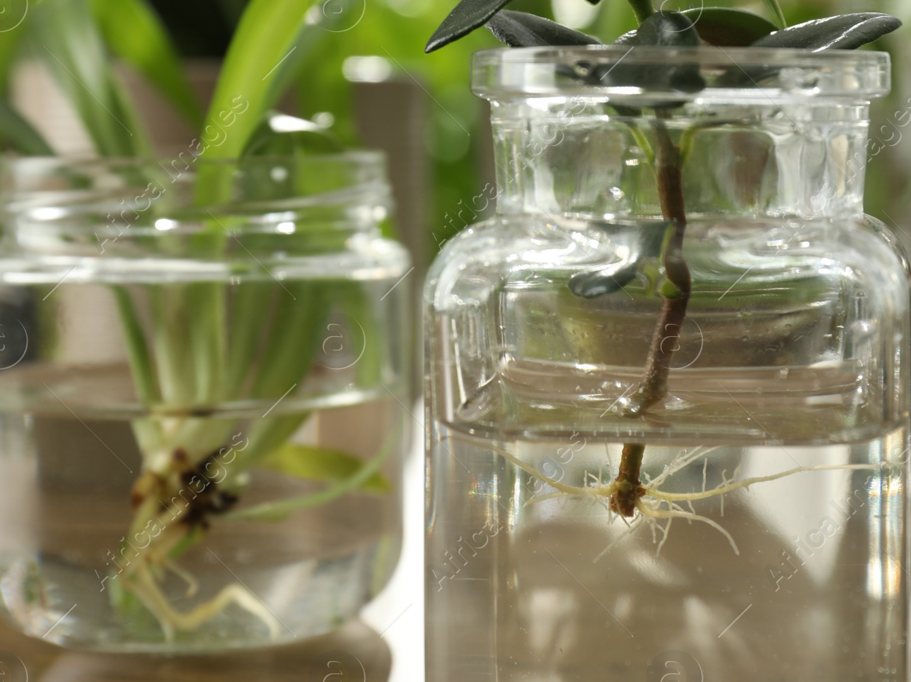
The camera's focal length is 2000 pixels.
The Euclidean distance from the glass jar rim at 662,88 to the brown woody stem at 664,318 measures 0.034 meters.
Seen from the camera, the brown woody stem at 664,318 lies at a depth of 0.290 meters.
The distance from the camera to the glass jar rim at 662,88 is 0.285 meters.
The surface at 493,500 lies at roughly 0.300 meters from the camera.
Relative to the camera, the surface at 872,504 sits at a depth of 0.295 meters.
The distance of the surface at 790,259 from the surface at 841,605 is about 0.051 meters.
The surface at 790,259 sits 0.297 meters from the camera.
